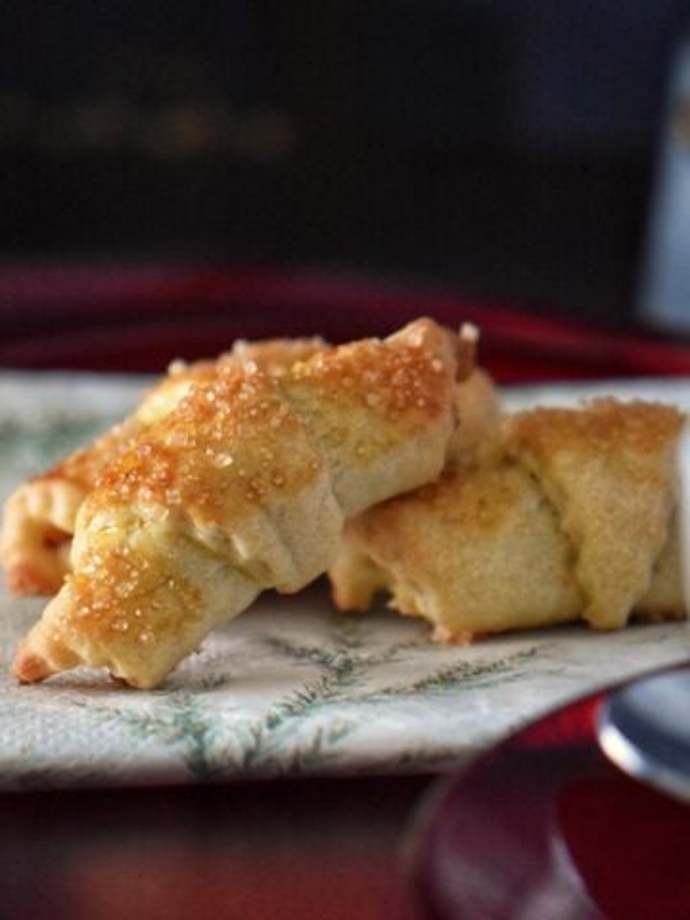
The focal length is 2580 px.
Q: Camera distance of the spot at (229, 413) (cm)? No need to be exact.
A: 32 centimetres.
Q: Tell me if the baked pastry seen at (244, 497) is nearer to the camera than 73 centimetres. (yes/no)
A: Yes.
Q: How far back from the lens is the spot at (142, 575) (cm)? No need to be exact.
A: 32 centimetres.
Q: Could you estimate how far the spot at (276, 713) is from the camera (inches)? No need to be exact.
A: 12 inches.
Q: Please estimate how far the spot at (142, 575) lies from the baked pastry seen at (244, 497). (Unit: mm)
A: 16 millimetres.
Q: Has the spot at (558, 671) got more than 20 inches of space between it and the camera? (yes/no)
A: No.
